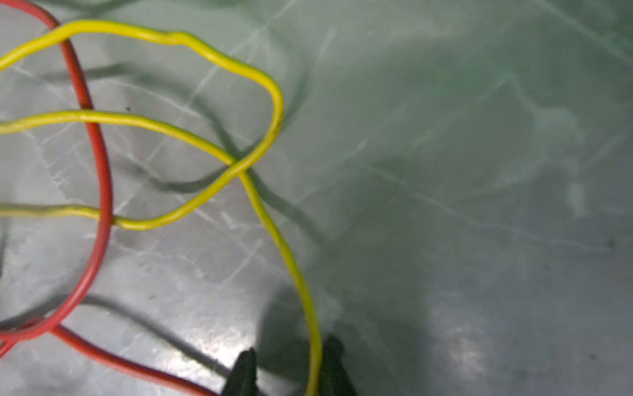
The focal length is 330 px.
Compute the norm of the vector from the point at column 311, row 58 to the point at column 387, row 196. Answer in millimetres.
41 mm
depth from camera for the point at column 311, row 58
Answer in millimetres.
90 mm
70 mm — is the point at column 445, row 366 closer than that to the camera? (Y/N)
N
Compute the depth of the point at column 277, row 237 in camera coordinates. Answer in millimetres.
95 mm
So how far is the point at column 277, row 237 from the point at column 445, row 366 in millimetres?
57 mm
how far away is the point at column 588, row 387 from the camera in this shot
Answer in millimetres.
97 mm
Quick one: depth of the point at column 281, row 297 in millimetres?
99 mm
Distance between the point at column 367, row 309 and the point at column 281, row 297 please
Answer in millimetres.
25 mm
